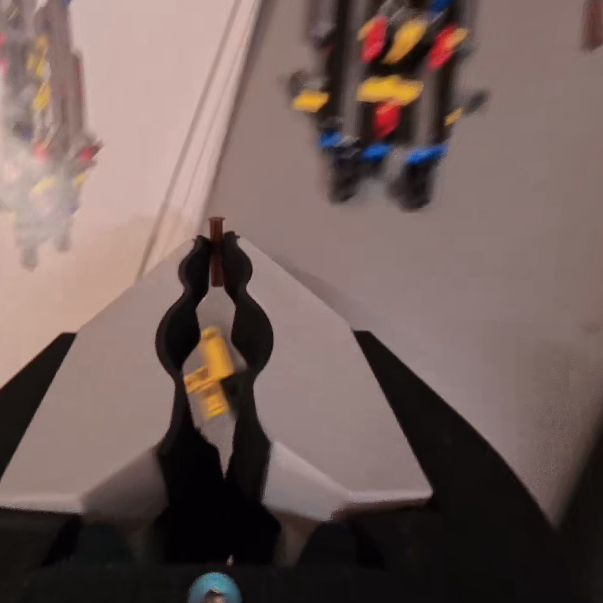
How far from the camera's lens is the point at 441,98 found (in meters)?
0.208

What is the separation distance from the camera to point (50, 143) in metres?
0.182

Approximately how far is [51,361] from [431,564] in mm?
72

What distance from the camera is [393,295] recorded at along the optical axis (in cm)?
21.5

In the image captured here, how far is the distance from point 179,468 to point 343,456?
0.086 ft

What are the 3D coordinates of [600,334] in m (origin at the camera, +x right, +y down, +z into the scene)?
(0.130, 0.015, 0.230)

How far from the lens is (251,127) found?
204 millimetres

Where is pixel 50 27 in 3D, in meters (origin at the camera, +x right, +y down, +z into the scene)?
(-0.111, -0.120, 0.175)

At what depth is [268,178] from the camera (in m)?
0.206

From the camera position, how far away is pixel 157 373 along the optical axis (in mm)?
82

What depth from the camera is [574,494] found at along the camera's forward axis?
225 mm

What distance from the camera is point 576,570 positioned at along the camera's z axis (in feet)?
0.697

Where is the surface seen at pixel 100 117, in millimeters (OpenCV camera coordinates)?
(-92, -83, 185)

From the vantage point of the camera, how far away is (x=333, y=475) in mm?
70
